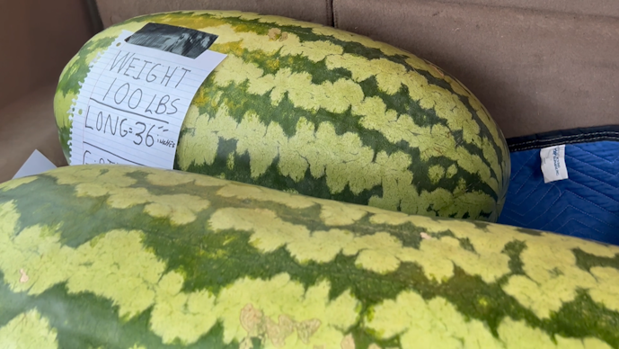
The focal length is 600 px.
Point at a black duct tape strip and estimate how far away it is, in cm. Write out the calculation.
Pixel: (172, 40)
Endpoints: (127, 38), (212, 43)
Size in pixels = sqrt((212 - 127)^2 + (43 - 38)^2) = 85 px
Actual size: about 15.3 cm
Distance from the camera = focal length * actual size / size in pixels = 600 * 15.3 / 85 = 108.0 cm
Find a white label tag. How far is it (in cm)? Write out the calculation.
Pixel: (135, 104)
Endpoints: (70, 162), (210, 50)
Size in pixels = sqrt((210 - 70)^2 + (162 - 50)^2) = 179 px
Actual size: about 31.3 cm
Distance from the camera = focal length * actual size / size in pixels = 600 * 31.3 / 179 = 104.9 cm
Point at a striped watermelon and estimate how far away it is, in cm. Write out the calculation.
Pixel: (328, 116)
Endpoints: (76, 55), (508, 166)
Size in pixels = sqrt((508 - 76)^2 + (166 - 55)^2) = 446 px
Actual size: about 72.7 cm
Distance from the camera = focal length * actual size / size in pixels = 600 * 72.7 / 446 = 97.8 cm
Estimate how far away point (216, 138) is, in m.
1.003
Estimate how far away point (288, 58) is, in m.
1.013
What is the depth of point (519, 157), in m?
1.300
